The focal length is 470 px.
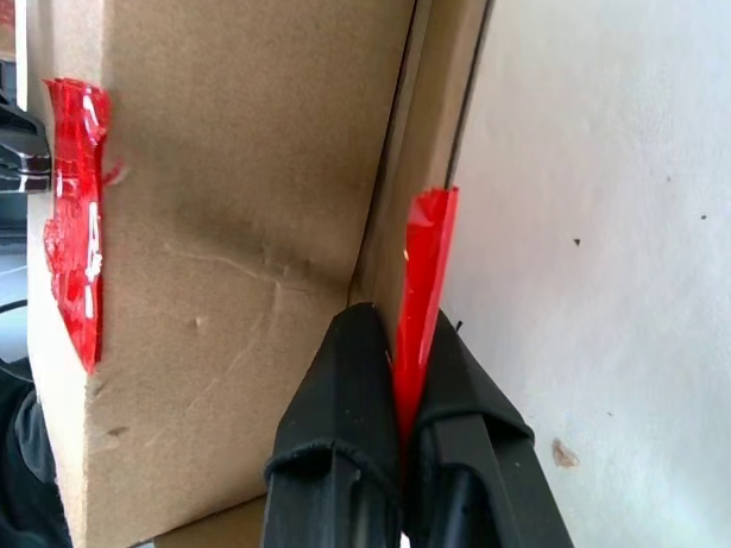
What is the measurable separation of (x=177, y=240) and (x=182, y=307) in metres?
0.01

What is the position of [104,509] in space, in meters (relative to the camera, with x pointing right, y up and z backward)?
(-0.057, -0.052, -0.102)

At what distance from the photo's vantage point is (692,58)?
75 millimetres

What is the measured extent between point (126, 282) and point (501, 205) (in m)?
0.07

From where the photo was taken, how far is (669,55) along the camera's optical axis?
0.08 meters

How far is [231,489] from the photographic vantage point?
0.392ft

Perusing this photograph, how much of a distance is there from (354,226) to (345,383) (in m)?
0.05

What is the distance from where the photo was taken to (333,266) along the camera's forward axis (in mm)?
103

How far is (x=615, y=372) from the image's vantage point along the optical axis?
8.8cm

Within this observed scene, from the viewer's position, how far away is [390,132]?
0.310 feet

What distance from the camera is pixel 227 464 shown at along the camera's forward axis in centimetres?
11.4

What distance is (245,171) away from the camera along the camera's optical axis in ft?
0.26

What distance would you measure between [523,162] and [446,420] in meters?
0.06

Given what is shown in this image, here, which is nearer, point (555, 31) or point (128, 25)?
point (128, 25)

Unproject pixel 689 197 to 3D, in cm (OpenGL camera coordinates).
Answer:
(5.4, 1.3, -7.8)

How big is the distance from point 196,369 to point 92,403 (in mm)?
19

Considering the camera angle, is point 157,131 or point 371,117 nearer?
point 157,131

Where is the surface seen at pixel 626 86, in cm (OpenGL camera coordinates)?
(4.5, 3.3, -8.1)

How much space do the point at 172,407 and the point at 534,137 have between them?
0.09m

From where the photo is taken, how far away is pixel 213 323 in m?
0.09

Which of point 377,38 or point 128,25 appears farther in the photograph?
point 377,38
